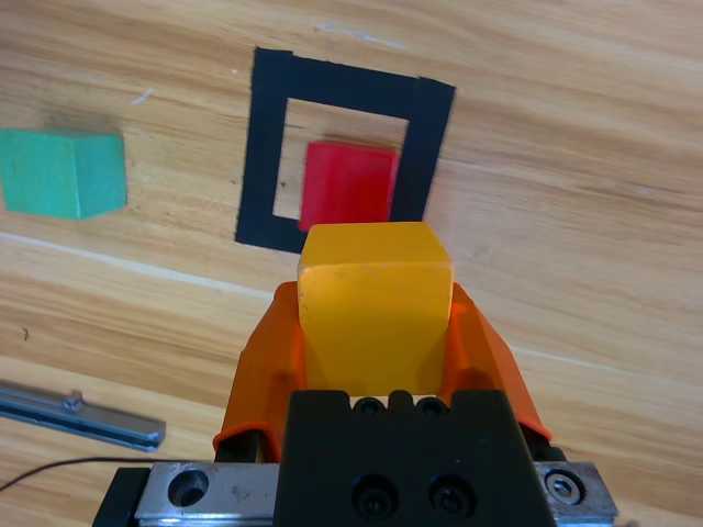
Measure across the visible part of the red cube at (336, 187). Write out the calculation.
True size ~ 4.2 cm
Edges: (303, 184), (392, 193)
Apparent size = sqrt((392 - 303)**2 + (193 - 184)**2) = 89 px
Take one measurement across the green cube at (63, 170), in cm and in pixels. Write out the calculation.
True size ~ 4.1 cm
Edges: (61, 217), (65, 132)
Apparent size = sqrt((65 - 61)**2 + (217 - 132)**2) = 85 px
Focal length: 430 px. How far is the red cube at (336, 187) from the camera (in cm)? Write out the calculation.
Depth = focal length * true size / apparent size = 430 * 4.2 / 89 = 20.3 cm
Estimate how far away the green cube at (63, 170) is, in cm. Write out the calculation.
Depth = focal length * true size / apparent size = 430 * 4.1 / 85 = 20.7 cm
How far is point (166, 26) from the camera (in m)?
0.22
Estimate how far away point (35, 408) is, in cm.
28.9
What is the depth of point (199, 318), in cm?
27.0
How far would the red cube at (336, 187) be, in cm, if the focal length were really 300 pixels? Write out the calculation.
Depth = focal length * true size / apparent size = 300 * 4.2 / 89 = 14.2 cm
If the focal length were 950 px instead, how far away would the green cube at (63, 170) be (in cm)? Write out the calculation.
Depth = focal length * true size / apparent size = 950 * 4.1 / 85 = 45.8 cm
